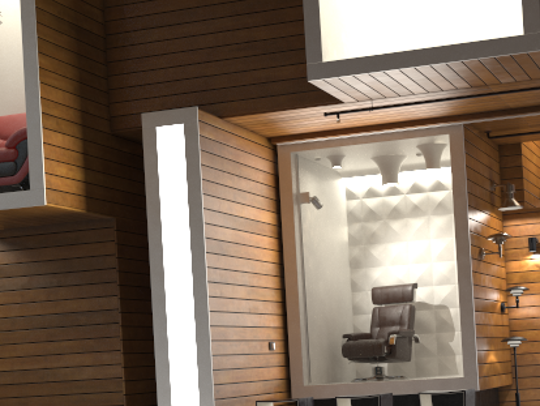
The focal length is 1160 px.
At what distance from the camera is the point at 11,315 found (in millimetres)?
11984

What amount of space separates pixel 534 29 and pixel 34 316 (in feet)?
18.9

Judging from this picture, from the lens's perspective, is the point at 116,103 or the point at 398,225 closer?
the point at 116,103

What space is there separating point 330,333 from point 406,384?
5.08 ft

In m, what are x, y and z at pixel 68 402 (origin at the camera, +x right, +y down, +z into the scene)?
(-1.98, 1.98, 11.62)

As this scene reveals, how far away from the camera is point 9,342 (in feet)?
39.2

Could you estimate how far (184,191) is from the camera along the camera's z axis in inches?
426

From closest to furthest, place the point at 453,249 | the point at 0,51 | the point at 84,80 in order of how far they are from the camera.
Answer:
the point at 84,80 < the point at 0,51 < the point at 453,249

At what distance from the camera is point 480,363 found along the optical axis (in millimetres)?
11454

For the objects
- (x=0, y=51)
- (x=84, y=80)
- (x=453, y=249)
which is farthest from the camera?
(x=453, y=249)

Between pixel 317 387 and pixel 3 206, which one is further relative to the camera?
pixel 317 387

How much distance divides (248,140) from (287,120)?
1.91 feet

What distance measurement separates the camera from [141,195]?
12173 mm

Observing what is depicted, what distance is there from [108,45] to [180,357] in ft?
10.6

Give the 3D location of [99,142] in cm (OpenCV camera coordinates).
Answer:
(-161, -55, 1153)

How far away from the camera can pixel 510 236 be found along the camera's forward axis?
38.9ft

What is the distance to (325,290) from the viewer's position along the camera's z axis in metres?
12.9

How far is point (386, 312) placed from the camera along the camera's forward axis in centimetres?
1299

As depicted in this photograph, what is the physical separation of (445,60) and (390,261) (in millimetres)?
4443

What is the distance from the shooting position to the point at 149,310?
12013 millimetres

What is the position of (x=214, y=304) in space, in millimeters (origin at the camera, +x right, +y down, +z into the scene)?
(-507, 935, 10713)

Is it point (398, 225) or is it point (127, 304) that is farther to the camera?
point (398, 225)

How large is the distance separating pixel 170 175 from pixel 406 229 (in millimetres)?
3647
